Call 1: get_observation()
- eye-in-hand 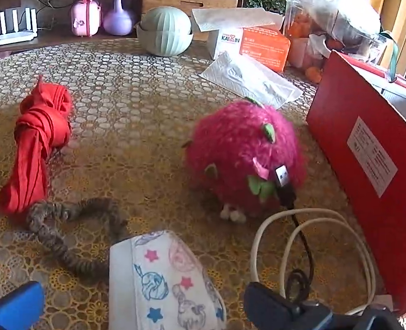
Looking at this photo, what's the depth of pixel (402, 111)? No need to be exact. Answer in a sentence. The camera is 0.39 meters from pixel (402, 111).
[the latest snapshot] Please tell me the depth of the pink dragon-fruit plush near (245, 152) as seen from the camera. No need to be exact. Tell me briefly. 0.20 meters from the camera.
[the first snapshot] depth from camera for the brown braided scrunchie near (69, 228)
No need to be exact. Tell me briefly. Around 0.20 meters.
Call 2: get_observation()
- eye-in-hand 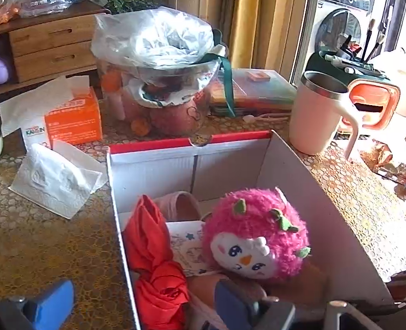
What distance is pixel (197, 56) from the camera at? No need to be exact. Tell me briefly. 0.44 meters, roughly.
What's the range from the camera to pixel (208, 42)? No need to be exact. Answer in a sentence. The camera is 0.48 meters from pixel (208, 42).
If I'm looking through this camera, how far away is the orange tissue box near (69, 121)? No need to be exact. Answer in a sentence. It's roughly 0.44 meters from the lens.
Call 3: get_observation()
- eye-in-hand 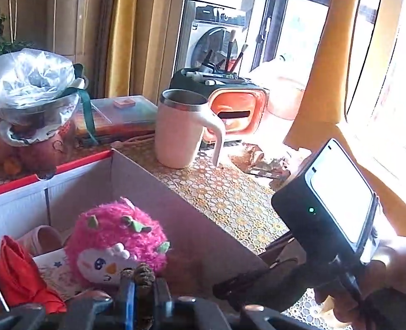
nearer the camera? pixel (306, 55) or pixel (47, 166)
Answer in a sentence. Pixel (47, 166) is closer.
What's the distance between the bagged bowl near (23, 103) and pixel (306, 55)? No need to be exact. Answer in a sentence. It's about 2.78 meters.
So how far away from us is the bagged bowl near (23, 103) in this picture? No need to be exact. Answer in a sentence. I'd estimate 0.38 meters.
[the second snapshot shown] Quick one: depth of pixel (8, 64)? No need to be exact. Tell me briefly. 1.29 meters.
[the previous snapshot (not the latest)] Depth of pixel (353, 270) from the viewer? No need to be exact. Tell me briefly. Roughly 0.26 meters.
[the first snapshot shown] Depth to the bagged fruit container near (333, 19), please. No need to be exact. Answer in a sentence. Its depth is about 0.45 meters.
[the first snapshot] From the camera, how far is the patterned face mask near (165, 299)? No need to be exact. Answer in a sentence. The depth is 0.16 meters.
